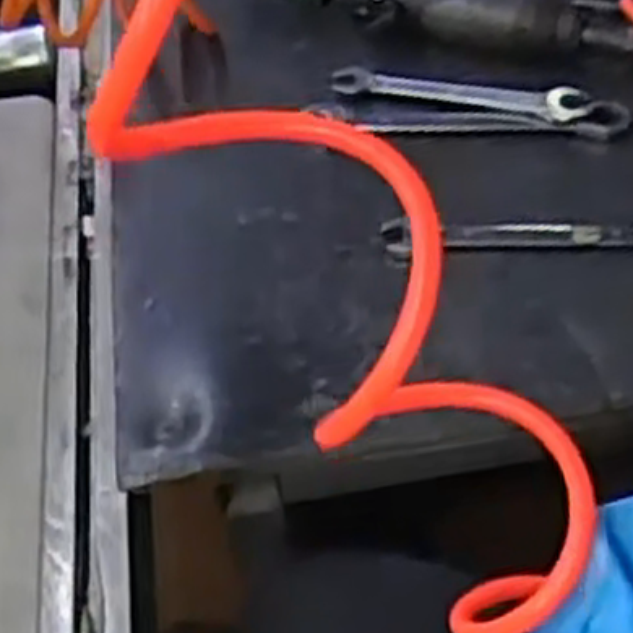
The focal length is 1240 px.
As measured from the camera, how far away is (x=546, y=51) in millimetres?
752

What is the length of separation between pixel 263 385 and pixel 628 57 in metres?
0.312

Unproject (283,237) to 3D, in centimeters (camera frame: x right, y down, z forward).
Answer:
(-1.8, -4.3, 68.3)

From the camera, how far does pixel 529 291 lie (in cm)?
64.9

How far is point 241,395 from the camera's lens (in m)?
0.609

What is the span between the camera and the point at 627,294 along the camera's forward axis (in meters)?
0.636

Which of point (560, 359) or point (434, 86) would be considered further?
point (434, 86)

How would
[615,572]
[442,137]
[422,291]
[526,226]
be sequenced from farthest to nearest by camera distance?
1. [442,137]
2. [526,226]
3. [615,572]
4. [422,291]

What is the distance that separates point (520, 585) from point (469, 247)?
0.768 feet

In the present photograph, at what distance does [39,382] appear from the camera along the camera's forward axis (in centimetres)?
63.8

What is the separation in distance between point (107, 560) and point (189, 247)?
0.185 metres

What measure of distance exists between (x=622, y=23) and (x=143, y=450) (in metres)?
0.403

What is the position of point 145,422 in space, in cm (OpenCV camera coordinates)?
(-8.2, 5.1, 60.2)

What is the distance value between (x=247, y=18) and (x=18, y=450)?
1.146 ft

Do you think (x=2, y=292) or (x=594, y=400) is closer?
(x=594, y=400)

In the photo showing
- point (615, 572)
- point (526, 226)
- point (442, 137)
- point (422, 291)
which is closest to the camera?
point (422, 291)

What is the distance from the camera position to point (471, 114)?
0.746 meters

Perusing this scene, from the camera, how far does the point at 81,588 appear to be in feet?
1.899

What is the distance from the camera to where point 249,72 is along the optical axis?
809mm

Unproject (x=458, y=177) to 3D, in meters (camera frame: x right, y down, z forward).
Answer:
(0.084, -0.082, 0.729)

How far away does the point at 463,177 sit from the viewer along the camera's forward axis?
2.391ft

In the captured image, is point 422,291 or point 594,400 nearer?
point 422,291

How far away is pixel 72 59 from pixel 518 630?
1.722 ft
